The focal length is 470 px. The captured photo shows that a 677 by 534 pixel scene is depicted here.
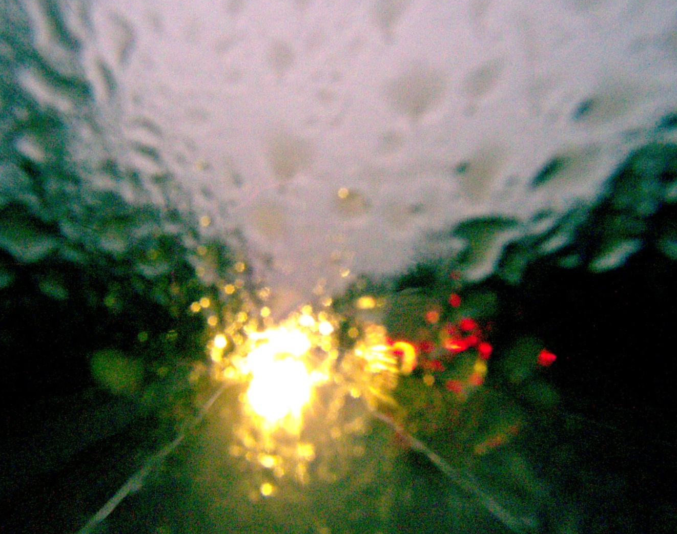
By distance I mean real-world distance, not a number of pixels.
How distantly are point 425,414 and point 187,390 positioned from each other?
784 cm

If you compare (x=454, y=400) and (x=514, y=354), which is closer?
(x=454, y=400)

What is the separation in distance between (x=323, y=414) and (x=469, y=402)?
323cm

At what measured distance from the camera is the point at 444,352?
10.2 metres

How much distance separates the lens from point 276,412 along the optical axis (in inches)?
359

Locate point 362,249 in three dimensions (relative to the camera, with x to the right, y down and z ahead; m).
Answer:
(1.65, -1.22, 35.31)

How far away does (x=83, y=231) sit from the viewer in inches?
1047

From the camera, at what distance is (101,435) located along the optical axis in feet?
25.6

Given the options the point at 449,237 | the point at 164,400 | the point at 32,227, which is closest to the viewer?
the point at 164,400

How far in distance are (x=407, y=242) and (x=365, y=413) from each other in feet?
87.6

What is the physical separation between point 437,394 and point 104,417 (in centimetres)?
746

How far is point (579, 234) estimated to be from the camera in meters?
30.2

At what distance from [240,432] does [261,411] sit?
79.1 inches

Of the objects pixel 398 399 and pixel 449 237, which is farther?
pixel 449 237

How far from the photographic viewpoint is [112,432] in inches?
318

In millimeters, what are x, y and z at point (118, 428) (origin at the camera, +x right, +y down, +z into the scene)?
(-4335, 3134, 8430)

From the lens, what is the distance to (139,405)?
36.8 ft

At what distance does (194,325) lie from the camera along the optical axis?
5333 cm

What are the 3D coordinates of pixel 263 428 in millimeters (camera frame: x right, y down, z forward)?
(-1271, 2726, 7560)

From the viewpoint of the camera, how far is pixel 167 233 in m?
46.7

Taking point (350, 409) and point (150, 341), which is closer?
point (350, 409)

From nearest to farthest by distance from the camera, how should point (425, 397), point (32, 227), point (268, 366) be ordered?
point (425, 397)
point (268, 366)
point (32, 227)

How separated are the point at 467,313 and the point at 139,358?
25.5 meters
